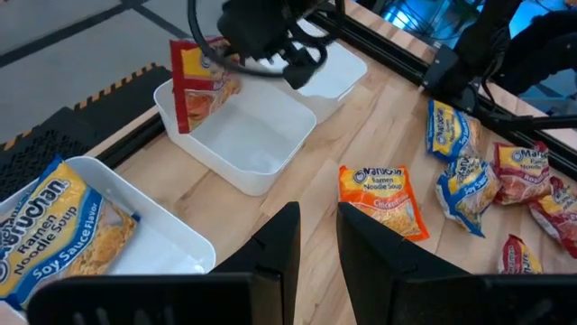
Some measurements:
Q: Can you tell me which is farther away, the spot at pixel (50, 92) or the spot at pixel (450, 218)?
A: spot at pixel (50, 92)
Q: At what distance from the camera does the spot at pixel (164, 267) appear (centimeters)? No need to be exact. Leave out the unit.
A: 35
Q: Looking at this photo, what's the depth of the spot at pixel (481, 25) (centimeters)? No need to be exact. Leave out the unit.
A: 53
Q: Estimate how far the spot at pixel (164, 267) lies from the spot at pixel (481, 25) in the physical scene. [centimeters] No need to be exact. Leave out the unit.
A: 65
